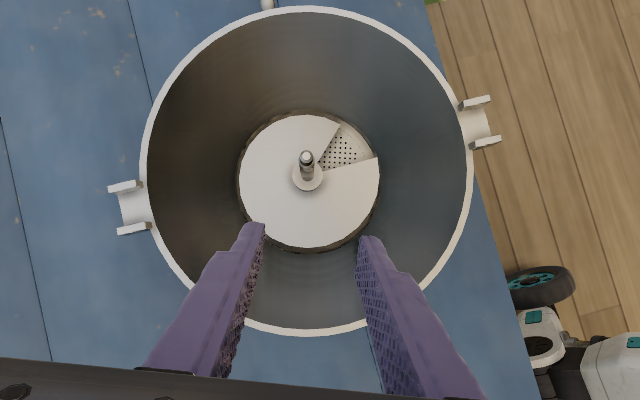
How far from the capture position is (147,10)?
1.285ft

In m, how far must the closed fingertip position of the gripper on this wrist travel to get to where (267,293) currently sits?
0.08

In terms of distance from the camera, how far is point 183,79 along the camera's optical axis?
0.25 meters

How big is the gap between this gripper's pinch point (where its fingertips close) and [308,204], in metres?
0.10

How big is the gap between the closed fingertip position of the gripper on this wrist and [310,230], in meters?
0.10

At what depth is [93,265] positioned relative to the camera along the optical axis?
0.37 metres

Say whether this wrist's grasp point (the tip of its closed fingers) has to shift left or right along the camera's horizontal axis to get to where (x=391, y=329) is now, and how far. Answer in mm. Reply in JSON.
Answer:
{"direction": "right", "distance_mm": 29}

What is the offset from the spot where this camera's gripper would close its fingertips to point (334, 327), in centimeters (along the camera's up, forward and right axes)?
(-5.4, 3.4, 1.4)

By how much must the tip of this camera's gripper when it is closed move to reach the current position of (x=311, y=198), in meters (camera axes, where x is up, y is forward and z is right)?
(0.028, 0.098, -0.002)

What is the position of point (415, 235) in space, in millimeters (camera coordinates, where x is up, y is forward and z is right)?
(-26, 275, 69)

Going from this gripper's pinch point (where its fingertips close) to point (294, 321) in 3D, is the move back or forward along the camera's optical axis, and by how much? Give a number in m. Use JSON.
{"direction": "forward", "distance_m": 0.040}

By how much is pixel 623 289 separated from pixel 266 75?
4.560 feet

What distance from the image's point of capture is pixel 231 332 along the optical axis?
0.11m

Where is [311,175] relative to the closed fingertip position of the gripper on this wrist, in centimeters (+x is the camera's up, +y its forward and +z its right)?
(4.4, 6.1, -0.1)

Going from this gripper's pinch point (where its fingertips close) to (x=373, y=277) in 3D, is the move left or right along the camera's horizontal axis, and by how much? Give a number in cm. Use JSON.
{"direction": "right", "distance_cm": 2.8}

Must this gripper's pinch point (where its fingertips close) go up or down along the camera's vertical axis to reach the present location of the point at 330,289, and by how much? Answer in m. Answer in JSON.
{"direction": "down", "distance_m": 0.038}

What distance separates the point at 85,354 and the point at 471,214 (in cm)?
40.4

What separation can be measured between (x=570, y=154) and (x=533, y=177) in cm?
14.5

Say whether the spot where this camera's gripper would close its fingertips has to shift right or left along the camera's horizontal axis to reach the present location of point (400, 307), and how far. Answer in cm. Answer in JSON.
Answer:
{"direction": "right", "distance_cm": 3.3}

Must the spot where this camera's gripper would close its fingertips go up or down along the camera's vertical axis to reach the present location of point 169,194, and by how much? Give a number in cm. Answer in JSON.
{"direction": "up", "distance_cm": 3.1}
